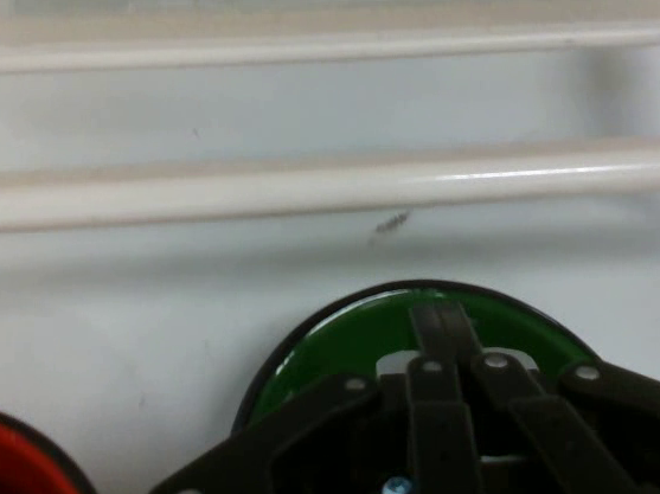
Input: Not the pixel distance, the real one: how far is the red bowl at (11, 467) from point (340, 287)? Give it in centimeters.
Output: It's about 14.5 cm.
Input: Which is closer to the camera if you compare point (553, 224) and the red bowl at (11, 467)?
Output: The red bowl at (11, 467), I think.
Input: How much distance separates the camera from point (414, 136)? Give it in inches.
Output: Estimated at 13.6 in.
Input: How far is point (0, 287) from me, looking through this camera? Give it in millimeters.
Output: 305 mm from the camera.
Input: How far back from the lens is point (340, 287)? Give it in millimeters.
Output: Roughly 313 mm from the viewpoint.
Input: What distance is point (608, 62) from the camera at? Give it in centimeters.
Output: I'd say 36.8 cm.
